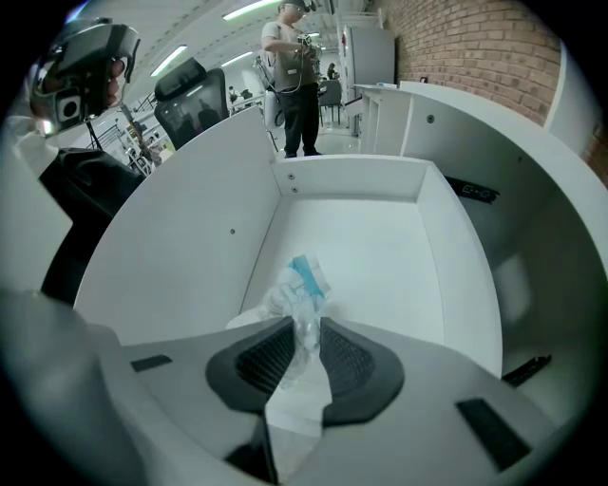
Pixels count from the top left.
(1) Which of pixel (x=281, y=206) and pixel (x=365, y=297) is at the front, depth-wise?
Solution: Pixel (x=365, y=297)
(2) What's the z-distance of pixel (x=270, y=335) from the camera? Use centimeters.
Solution: 7.7 centimetres
(3) When you look at this photo, can you tell me which of the two, pixel (x=335, y=124) or pixel (x=351, y=267), is positioned farther away from the camera that took it?
Solution: Pixel (x=335, y=124)
(4) Give the depth of pixel (x=391, y=249) relative to the camera. Use centimeters.
Solution: 18.5 centimetres
(5) Report the depth value at pixel (x=398, y=167). Use centimeters.
Solution: 18.6 centimetres
(6) Please give distance of pixel (x=270, y=335) from pixel (x=398, y=167). Use centimeters.
Solution: 26.7 centimetres
